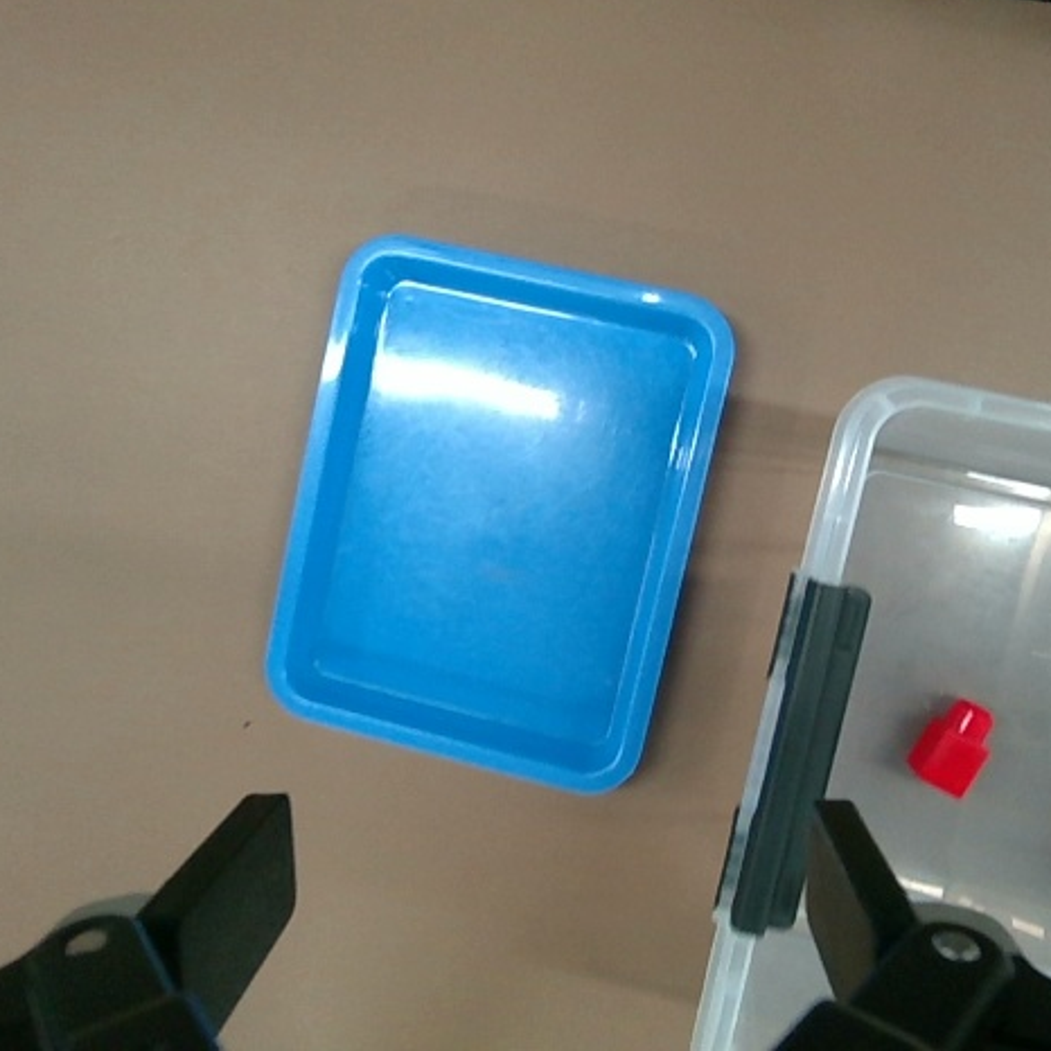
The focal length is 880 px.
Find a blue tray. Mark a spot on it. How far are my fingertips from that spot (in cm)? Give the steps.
Where the fingertips would meet: pixel (549, 849), depth ≈ 16.4 cm
Blue tray: pixel (497, 533), depth ≈ 60.2 cm
Ahead = object depth − fingertip depth = 60.2 − 16.4 = 43.8 cm
Right of the fingertips ≈ -6.4 cm
Down from the fingertips ≈ -5.3 cm
Total distance = √(ahead² + right² + down²) = √(43.8² + (-6.4)² + (-5.3)²) = 44.6 cm
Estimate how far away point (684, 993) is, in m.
0.61
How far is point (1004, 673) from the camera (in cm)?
57.3
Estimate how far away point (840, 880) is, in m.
0.13
